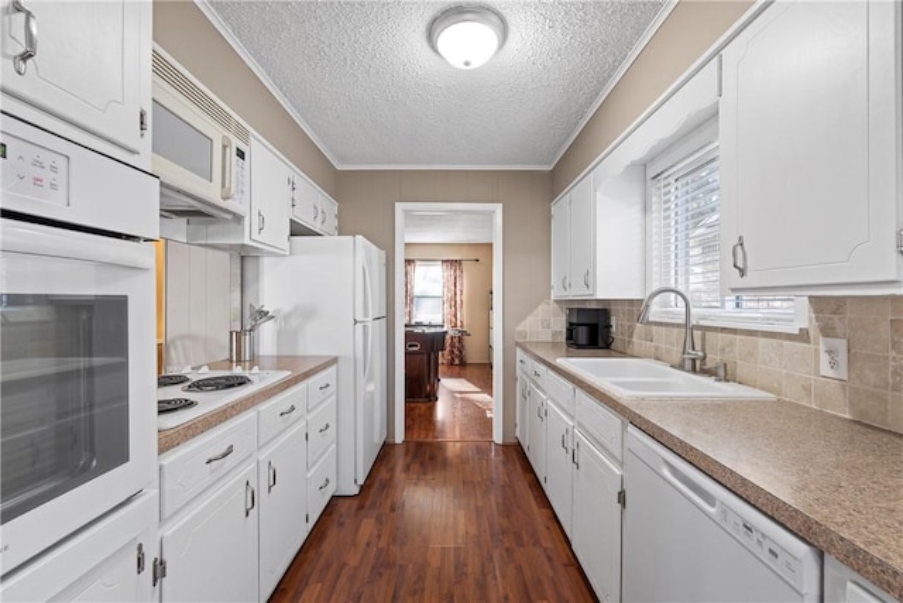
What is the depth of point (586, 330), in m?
2.963
